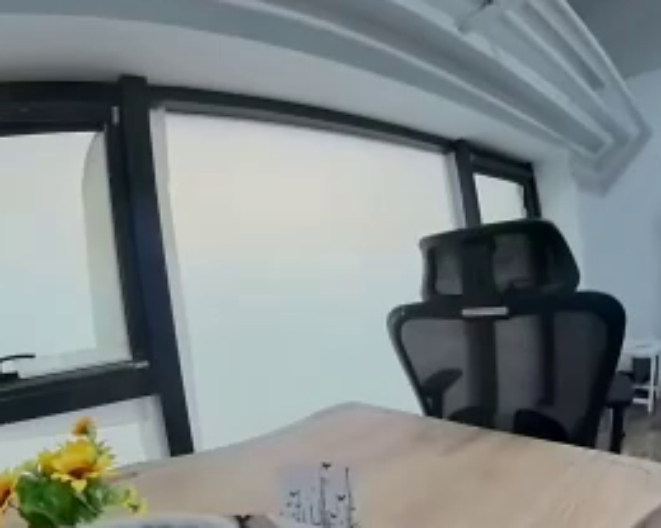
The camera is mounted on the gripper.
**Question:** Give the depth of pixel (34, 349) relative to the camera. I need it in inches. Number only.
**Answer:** 32.4

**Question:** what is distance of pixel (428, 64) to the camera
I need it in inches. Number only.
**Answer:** 59.5

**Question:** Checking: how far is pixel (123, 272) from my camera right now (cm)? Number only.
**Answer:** 98.0

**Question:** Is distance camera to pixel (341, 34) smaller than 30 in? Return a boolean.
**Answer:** False

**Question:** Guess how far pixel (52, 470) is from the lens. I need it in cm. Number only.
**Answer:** 33.8

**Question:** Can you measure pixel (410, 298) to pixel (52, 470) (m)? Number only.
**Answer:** 1.568

